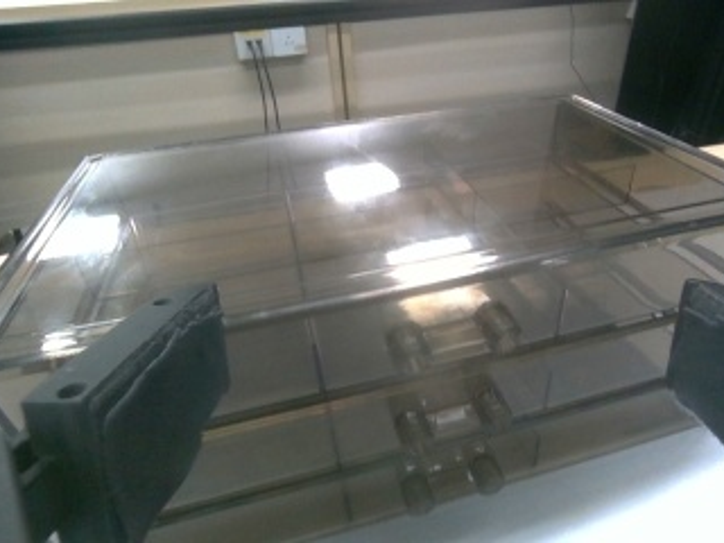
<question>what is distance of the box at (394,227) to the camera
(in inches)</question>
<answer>roughly 10.4in</answer>
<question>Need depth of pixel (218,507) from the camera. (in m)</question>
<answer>roughly 0.153m</answer>
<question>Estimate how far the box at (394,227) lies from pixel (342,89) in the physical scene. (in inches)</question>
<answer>roughly 45.6in</answer>
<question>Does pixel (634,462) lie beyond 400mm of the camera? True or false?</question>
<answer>false</answer>
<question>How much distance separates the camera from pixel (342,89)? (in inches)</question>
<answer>roughly 52.1in</answer>
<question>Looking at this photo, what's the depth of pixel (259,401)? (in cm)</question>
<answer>roughly 13.3cm</answer>
